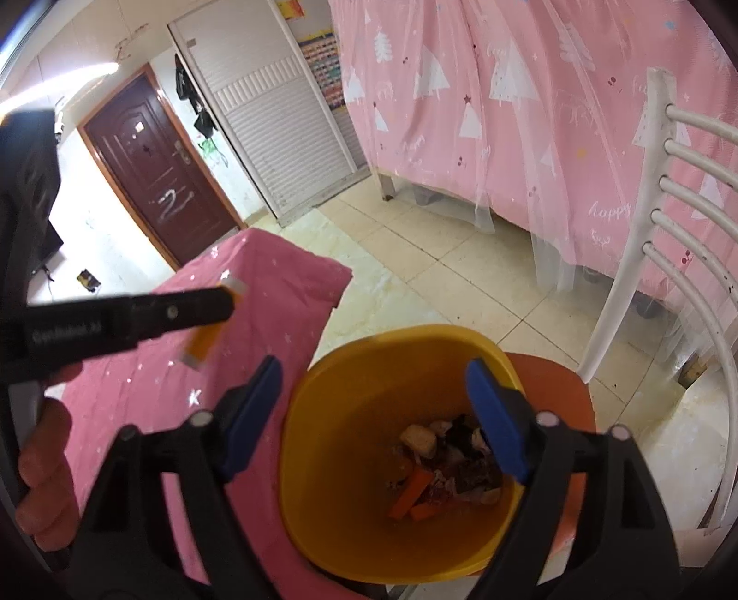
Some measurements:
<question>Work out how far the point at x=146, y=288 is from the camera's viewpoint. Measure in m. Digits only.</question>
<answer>2.140</answer>
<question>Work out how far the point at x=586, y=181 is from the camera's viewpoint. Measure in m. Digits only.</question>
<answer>0.598</answer>
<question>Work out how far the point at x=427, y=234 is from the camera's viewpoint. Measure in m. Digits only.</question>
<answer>1.436</answer>
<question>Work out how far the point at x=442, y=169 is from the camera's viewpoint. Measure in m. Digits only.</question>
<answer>1.137</answer>
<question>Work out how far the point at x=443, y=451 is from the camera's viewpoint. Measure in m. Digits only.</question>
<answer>0.332</answer>
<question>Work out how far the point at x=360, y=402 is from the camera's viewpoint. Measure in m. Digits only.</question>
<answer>0.318</answer>
